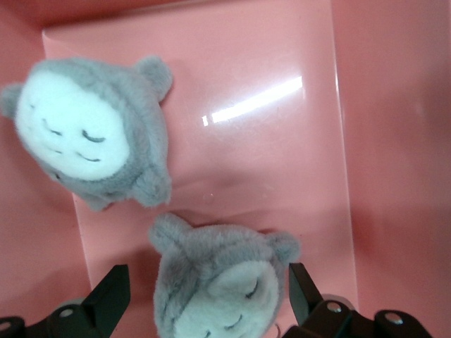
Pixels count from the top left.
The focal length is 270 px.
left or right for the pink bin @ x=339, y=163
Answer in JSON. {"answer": "right"}
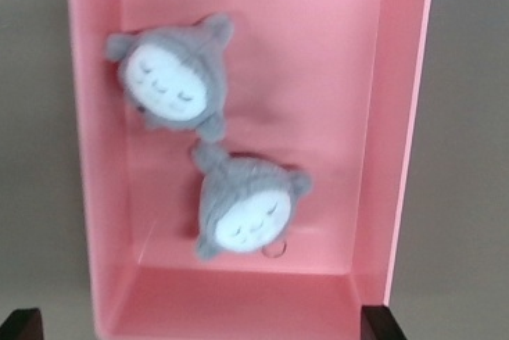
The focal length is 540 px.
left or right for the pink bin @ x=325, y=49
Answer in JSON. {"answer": "right"}
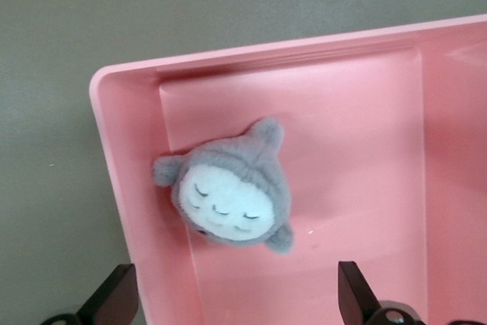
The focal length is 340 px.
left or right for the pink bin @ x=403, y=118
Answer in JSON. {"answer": "right"}
